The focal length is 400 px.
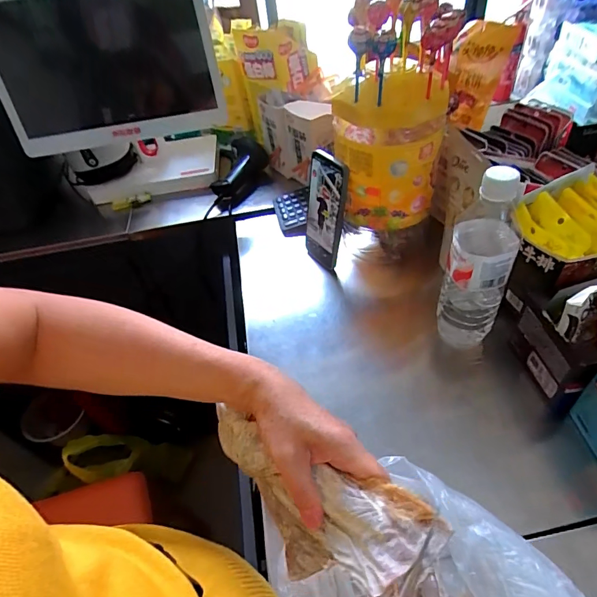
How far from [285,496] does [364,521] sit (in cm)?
8.1

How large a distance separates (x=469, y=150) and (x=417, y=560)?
0.453 m

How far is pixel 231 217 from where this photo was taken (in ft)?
2.455

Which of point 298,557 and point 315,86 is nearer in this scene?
point 298,557

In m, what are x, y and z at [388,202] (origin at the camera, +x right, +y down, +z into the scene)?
(0.121, -0.128, 0.544)

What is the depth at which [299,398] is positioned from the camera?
1.015 ft

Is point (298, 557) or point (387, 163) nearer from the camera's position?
point (298, 557)

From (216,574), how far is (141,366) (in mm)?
161

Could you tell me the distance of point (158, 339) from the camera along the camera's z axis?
325 millimetres

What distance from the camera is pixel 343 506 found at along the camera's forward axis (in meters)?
0.277

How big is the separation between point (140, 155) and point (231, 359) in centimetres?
67.2

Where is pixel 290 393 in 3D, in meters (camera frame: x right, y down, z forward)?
(-0.006, 0.074, 0.308)

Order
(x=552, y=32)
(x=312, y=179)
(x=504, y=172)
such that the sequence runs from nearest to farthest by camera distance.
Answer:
(x=504, y=172) < (x=312, y=179) < (x=552, y=32)

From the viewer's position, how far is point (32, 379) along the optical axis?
316 mm

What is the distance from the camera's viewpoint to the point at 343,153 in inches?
20.69

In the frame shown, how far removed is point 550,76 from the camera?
181.2 centimetres

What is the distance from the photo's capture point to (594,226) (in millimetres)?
431

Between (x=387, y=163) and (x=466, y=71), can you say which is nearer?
(x=387, y=163)

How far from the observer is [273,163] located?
815 millimetres

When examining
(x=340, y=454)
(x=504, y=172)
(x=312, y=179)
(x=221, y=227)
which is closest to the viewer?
(x=340, y=454)

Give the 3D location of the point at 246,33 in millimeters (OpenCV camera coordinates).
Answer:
(-85, -441, 710)

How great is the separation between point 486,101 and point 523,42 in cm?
177.4
